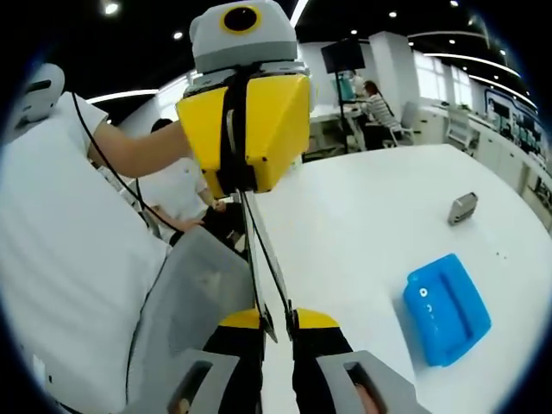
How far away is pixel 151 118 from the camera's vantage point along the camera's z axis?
3450 millimetres

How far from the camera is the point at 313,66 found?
3.003 m

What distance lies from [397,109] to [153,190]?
4285 mm

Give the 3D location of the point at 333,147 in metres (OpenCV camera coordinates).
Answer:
(0.809, -1.091, 2.436)

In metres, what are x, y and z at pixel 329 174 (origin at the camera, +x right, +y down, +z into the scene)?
(0.186, -0.168, 0.623)

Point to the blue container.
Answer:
(448, 310)

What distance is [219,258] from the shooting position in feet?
1.101

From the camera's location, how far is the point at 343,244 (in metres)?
0.375

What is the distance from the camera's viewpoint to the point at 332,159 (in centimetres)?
72.1

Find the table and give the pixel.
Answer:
(371,216)

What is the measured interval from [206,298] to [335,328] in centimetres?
26.3

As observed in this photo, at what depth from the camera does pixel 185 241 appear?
0.289 metres

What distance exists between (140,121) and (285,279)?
570.8 cm

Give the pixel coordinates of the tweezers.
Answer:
(274, 266)

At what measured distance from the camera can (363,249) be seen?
34.8cm

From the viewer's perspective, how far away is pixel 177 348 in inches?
7.38

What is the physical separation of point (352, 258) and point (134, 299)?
1.261 feet

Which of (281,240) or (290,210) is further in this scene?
(290,210)

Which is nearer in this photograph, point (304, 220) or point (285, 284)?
point (285, 284)

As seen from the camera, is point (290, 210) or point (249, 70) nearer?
point (249, 70)
